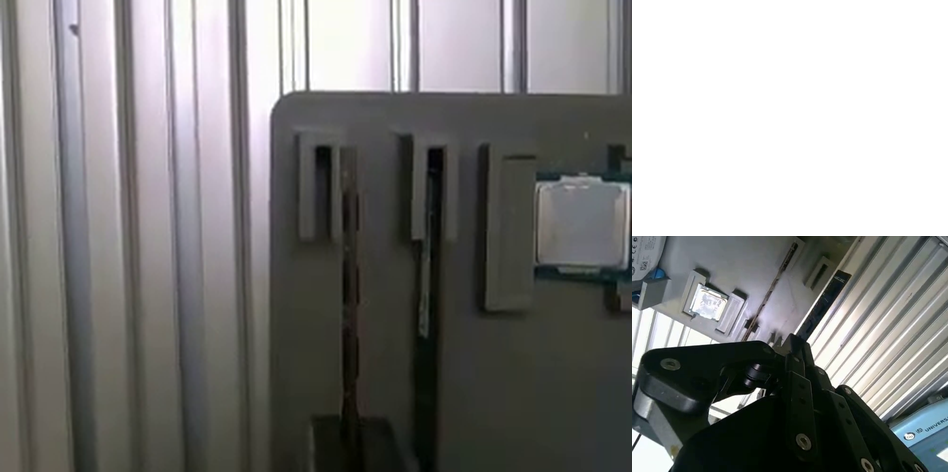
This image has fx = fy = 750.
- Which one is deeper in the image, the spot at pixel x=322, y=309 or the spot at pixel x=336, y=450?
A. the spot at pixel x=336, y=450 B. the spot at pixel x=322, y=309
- B. the spot at pixel x=322, y=309
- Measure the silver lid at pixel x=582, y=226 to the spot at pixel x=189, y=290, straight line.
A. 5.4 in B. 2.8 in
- A. 5.4 in
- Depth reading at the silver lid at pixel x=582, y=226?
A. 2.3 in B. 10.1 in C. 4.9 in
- B. 10.1 in
